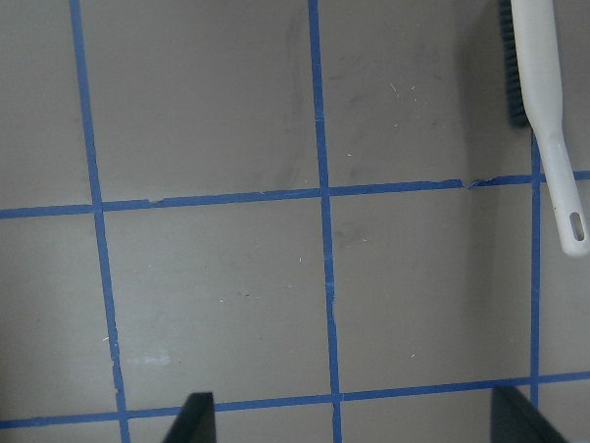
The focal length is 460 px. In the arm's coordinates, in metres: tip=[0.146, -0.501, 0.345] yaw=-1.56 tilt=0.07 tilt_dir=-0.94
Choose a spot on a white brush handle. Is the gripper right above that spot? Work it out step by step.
White brush handle: at (532, 14)
Where the gripper would land: (310, 268)
Error right in the picture ≈ 0.215 m
Error up in the picture ≈ 0.246 m
Picture right, in the arm's axes = (cos(yaw), sin(yaw)) = (cos(-1.56), sin(-1.56)) = (0.011, -1.000)
Picture up, in the arm's axes = (-sin(yaw), cos(yaw)) = (1.000, 0.011)
Move = error right · picture right + error up · picture up = 0.215 · (0.011, -1.000) + 0.246 · (1.000, 0.011) = (0.248, -0.212) m
Goal = tip + move = (0.146, -0.501) + (0.248, -0.212) = (0.394, -0.713) m
Distance to move = √(0.248² + (-0.212)²) = 0.326 m
Lined up (within 0.02 m)? 0.326 ≥ 0.02, so no
